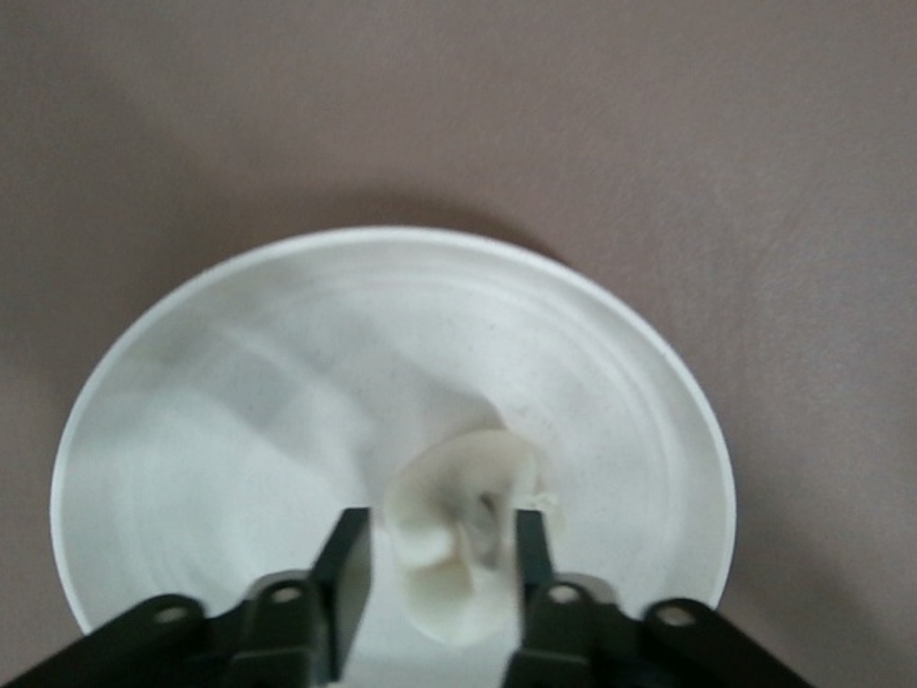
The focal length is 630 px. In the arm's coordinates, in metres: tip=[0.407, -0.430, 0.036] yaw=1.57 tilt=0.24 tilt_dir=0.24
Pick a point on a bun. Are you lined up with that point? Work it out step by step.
Bun: pixel (462, 496)
Spot straight below the gripper: (440, 550)
Gap right in the image ≈ 0.007 m
Gap up in the image ≈ 0.012 m
Image right, in the arm's axes = (cos(yaw), sin(yaw)) = (cos(1.57), sin(1.57)) = (0.001, 1.000)
Image up, in the arm's axes = (-sin(yaw), cos(yaw)) = (-1.000, 0.001)
Move = gap right × image right + gap up × image up = 0.007 × (0.001, 1.000) + 0.012 × (-1.000, 0.001) = (-0.012, 0.007) m
New position = tip + move = (0.407, -0.430) + (-0.012, 0.007) = (0.395, -0.423) m
Length of the move = √((-0.012)² + 0.007²) = 0.014 m
Lined up (within 0.02 m)? 0.014 < 0.02, so yes
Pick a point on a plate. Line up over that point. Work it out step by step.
Plate: pixel (233, 423)
Spot straight below the gripper: (440, 550)
Gap right in the image ≈ -0.061 m
Gap up in the image ≈ 0.028 m
Image right, in the arm's axes = (cos(yaw), sin(yaw)) = (cos(1.57), sin(1.57)) = (0.001, 1.000)
Image up, in the arm's axes = (-sin(yaw), cos(yaw)) = (-1.000, 0.001)
Move = gap right × image right + gap up × image up = -0.061 × (0.001, 1.000) + 0.028 × (-1.000, 0.001) = (-0.028, -0.061) m
New position = tip + move = (0.407, -0.430) + (-0.028, -0.061) = (0.379, -0.491) m
Length of the move = √((-0.028)² + (-0.061)²) = 0.067 m
Lined up already (within 0.02 m)? 0.067 ≥ 0.02, so no
